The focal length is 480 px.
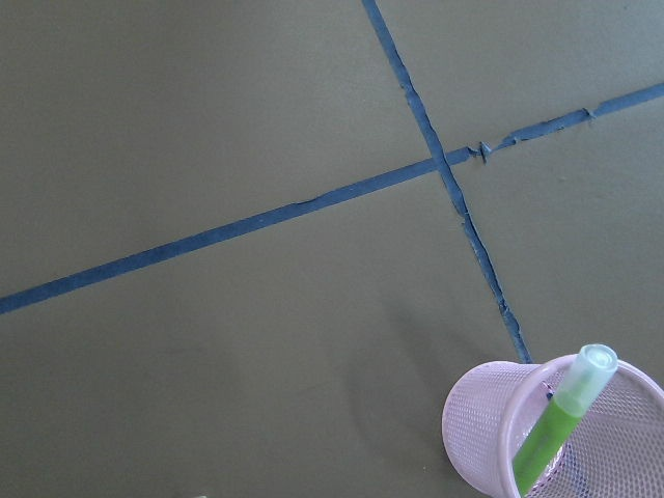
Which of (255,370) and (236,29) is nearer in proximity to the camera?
(255,370)

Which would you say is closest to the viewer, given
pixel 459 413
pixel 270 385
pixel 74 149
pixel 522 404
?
pixel 522 404

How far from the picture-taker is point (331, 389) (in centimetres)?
30.6

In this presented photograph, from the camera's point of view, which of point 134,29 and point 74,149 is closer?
point 74,149

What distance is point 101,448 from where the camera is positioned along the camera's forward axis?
28.7 cm

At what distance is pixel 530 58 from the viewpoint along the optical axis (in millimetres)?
375

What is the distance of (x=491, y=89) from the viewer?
1.200ft

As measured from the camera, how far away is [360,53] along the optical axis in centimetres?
36.3

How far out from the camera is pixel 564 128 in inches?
14.32

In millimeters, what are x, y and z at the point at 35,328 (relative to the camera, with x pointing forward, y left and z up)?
(299, 184, -48)

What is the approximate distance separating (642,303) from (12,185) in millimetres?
437

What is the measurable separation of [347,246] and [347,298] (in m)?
0.035

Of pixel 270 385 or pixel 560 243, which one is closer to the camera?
pixel 270 385

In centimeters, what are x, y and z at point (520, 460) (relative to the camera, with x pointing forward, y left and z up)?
(25.6, -10.0, -11.1)

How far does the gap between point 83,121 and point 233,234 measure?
132 mm

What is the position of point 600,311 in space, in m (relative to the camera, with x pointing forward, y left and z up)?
(0.334, -0.185, -0.042)

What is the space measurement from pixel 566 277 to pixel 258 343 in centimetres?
21.7

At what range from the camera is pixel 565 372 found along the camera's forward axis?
22.7cm

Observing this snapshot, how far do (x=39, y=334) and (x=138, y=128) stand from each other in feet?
0.490

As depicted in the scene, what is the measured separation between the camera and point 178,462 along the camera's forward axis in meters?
0.289

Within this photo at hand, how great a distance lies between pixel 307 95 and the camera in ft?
1.152

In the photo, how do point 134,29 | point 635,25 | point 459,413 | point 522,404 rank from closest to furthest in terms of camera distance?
point 522,404
point 459,413
point 134,29
point 635,25

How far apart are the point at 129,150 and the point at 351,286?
7.00 inches
